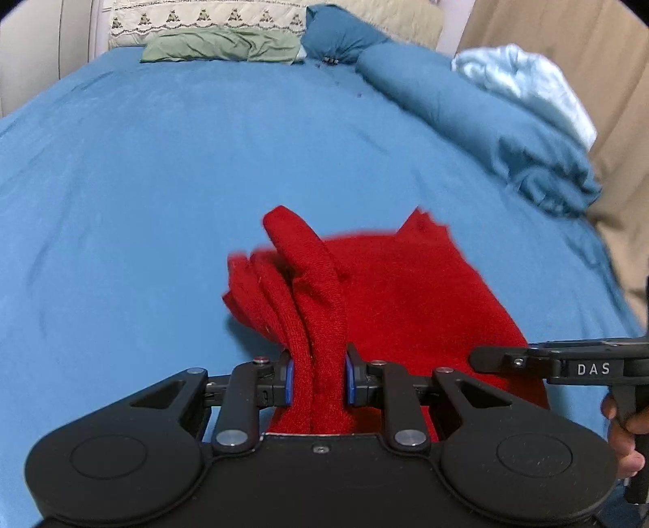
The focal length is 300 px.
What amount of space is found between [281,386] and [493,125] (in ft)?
2.348

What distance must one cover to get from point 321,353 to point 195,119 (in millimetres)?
478

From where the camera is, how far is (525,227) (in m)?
0.440

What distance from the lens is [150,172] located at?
0.298 meters

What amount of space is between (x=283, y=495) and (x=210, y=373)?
5.70 inches

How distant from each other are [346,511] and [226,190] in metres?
0.315

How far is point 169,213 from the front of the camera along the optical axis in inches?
10.20

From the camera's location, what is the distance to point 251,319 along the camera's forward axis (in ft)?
0.516

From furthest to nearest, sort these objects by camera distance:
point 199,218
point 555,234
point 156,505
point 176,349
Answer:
point 555,234 → point 199,218 → point 176,349 → point 156,505

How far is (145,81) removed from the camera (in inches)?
21.48

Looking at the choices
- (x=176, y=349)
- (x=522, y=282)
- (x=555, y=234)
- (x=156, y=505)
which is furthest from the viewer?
(x=555, y=234)

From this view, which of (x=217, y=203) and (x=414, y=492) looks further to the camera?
(x=217, y=203)

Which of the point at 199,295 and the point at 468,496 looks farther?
the point at 199,295

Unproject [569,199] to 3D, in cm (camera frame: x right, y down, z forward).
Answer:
(60.1, -19.9, 50.6)

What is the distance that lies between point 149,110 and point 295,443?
597 millimetres

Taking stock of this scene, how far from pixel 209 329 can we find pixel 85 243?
0.508ft

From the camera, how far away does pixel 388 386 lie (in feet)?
0.291

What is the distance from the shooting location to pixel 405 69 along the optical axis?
0.741m

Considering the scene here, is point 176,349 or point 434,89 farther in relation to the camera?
point 434,89

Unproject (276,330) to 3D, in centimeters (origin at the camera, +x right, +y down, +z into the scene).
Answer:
(-2.0, 2.2, 13.9)

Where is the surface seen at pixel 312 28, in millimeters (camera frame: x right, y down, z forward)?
(-28, -1161, 999)

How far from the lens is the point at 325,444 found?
0.061 meters

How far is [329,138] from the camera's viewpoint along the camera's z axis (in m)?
0.465
